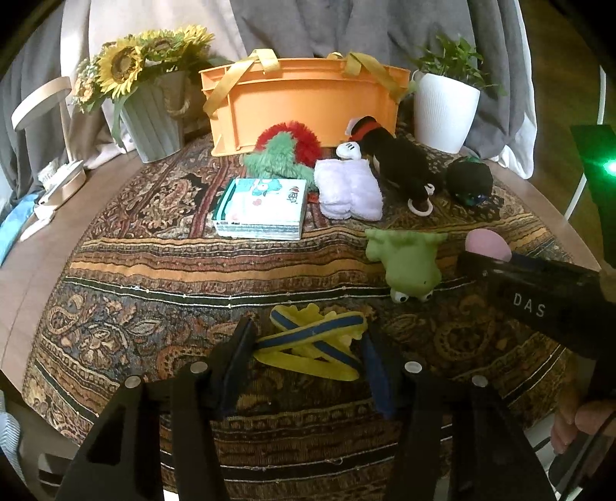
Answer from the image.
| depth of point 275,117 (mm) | 283 |
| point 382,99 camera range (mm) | 267 |
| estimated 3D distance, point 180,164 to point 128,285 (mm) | 247 |
